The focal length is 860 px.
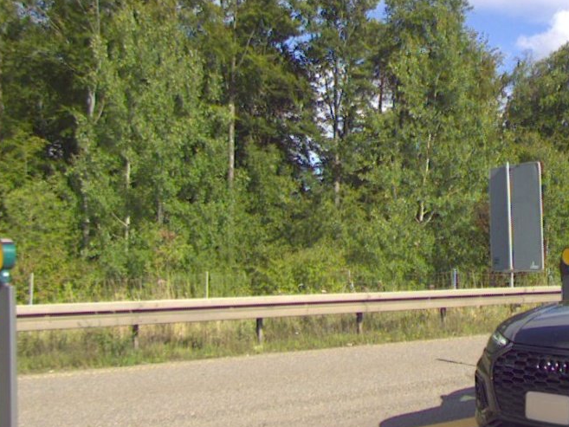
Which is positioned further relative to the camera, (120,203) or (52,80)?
(52,80)

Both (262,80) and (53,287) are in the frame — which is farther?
(262,80)

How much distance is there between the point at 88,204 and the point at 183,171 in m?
2.96

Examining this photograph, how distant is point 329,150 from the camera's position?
224 feet

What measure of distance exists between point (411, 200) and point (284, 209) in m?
12.5

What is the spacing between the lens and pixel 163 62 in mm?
26302

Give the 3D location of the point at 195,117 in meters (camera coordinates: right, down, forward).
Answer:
(-2.59, -2.75, 25.95)

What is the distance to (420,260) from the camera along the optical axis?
2838 centimetres

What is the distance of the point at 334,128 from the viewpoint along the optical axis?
227 feet

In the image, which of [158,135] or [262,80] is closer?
[158,135]

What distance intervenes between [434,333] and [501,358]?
8.71 metres

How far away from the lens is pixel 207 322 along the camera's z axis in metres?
13.3

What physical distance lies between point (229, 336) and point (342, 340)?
186cm

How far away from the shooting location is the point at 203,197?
90.5ft

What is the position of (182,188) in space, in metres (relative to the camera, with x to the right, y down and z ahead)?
(-3.12, -0.75, 27.22)

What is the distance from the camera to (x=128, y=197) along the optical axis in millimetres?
26073

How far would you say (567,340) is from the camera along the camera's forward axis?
5.25 m

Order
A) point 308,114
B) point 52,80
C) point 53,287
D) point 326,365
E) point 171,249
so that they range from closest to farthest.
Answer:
1. point 326,365
2. point 53,287
3. point 171,249
4. point 52,80
5. point 308,114

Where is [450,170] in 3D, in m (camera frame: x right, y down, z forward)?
(6.33, -1.58, 32.20)

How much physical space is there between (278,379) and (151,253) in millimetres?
16456

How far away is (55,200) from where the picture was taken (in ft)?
80.7

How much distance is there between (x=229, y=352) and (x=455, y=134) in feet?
72.2

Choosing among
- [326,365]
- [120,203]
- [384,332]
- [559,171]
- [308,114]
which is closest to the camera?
[326,365]
